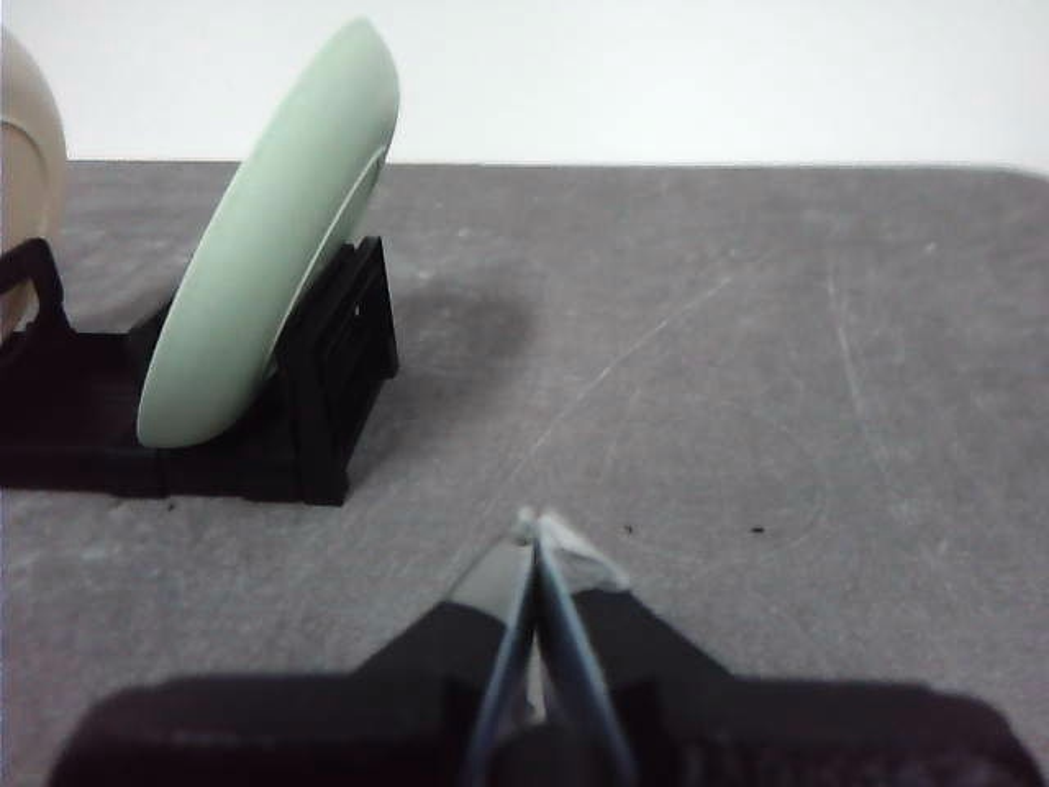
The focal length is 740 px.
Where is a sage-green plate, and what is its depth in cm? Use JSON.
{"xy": [271, 230], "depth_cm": 23.7}
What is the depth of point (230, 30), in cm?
70.2
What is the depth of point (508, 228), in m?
0.599
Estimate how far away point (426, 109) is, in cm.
72.8
